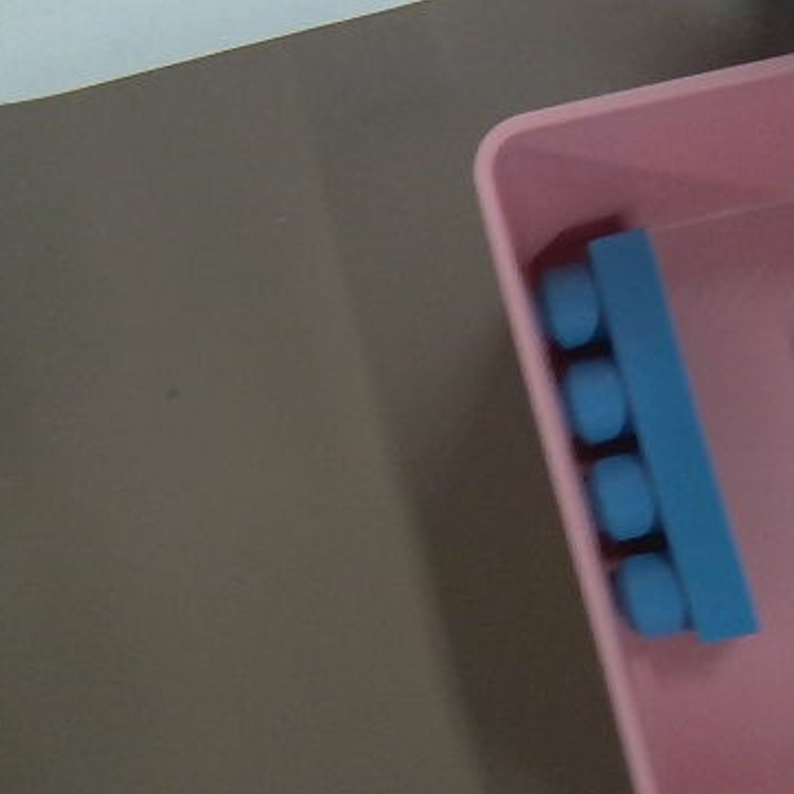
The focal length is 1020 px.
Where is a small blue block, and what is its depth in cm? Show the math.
Position in the image: (593, 389)
Opposite edges: (584, 360), (607, 442)
Size in the image = sqrt((607 - 584)^2 + (442 - 360)^2) = 85 px
True size: about 2.8 cm
Depth = focal length * true size / size in the image = 1020 * 2.8 / 85 = 33.6 cm
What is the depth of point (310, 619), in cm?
35.6
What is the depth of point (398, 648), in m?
0.35
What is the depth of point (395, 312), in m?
0.35
